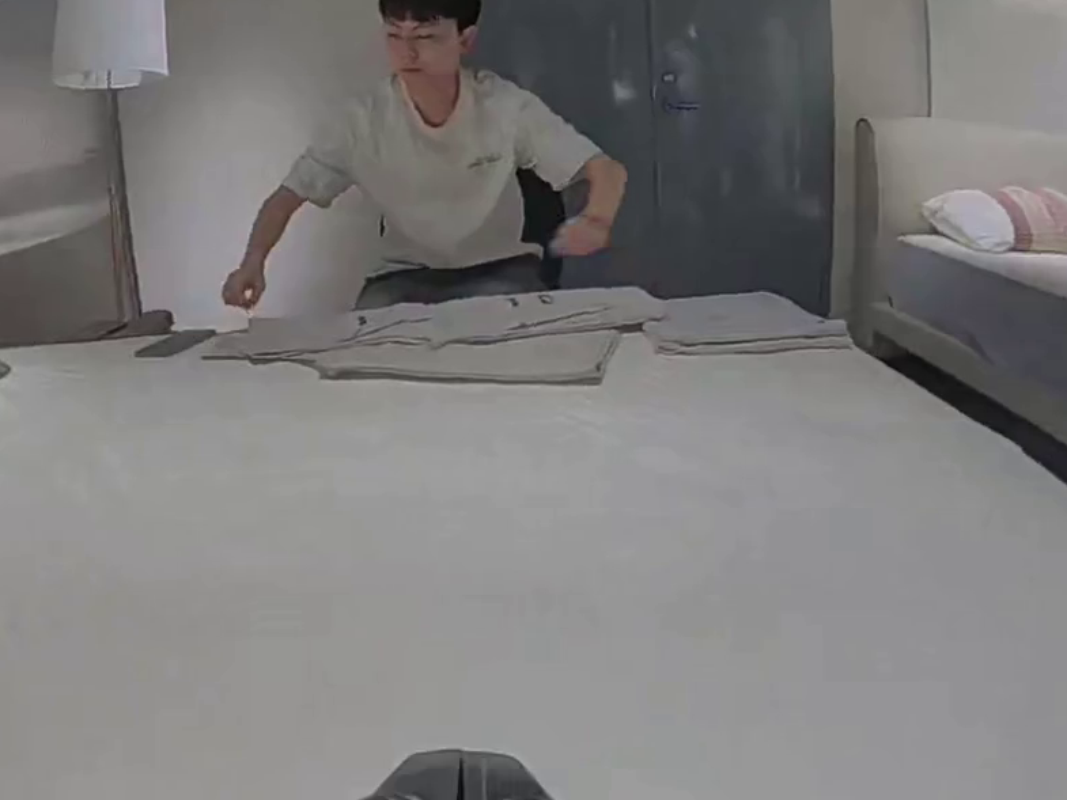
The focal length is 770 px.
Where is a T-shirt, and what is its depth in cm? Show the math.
Pixel: (441, 185)
Edges: (360, 97), (524, 239)
Span in pixels = sqrt((524 - 360)**2 + (239 - 97)**2) = 217 px
Real span ~ 49.6 cm
Depth = focal length * real span / span in pixels = 770 * 49.6 / 217 = 176.0 cm
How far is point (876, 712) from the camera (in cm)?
37.0
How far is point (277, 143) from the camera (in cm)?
277.7
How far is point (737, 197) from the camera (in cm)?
282.9
